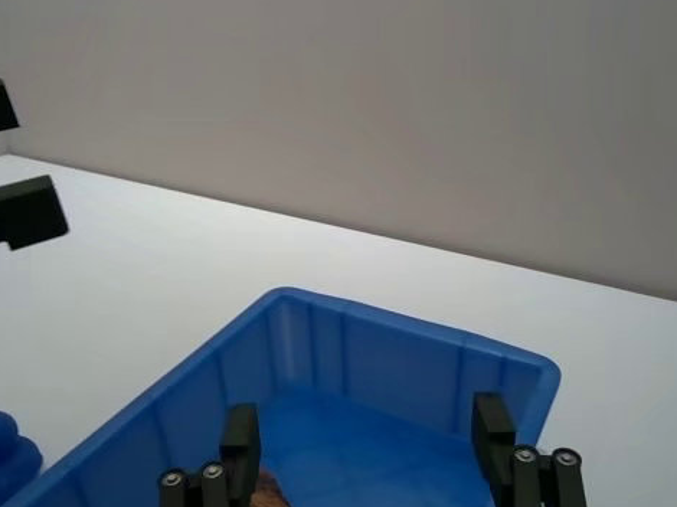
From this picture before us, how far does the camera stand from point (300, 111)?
567 millimetres

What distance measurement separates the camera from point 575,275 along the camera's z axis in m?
0.498

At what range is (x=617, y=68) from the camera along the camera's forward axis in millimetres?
415

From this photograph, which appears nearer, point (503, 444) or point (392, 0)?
point (503, 444)

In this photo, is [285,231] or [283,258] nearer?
[283,258]

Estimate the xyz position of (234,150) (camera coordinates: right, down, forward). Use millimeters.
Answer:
(-115, -113, 633)

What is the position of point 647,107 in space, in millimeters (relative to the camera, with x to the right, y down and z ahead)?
(228, -108, 415)

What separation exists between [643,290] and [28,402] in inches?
19.07

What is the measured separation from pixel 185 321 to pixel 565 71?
35.7 centimetres

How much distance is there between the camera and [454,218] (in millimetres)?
535

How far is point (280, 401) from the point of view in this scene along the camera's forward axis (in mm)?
364

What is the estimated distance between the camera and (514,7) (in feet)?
1.420

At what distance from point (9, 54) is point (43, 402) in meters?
0.557

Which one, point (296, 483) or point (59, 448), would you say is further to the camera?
point (59, 448)

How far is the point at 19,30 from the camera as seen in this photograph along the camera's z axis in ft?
2.350

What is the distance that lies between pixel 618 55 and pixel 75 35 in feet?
1.919

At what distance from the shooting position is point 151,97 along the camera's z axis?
0.656 metres

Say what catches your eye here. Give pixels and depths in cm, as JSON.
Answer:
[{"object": "box", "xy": [366, 356], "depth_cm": 34.2}]
